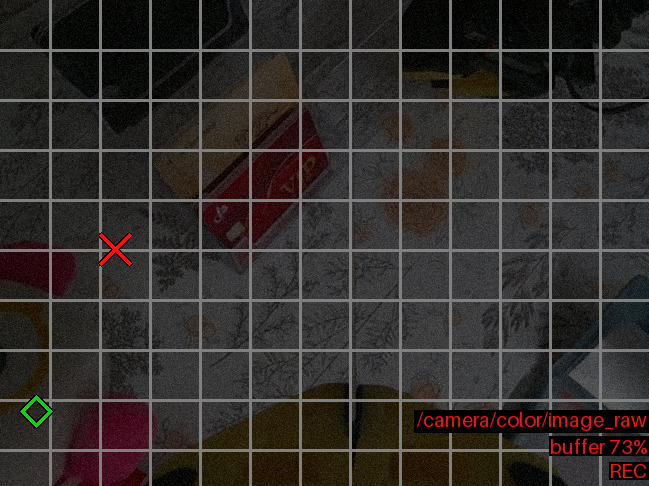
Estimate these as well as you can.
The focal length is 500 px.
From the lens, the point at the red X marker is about 30 cm away.
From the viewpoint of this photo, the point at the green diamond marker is 20 cm away.
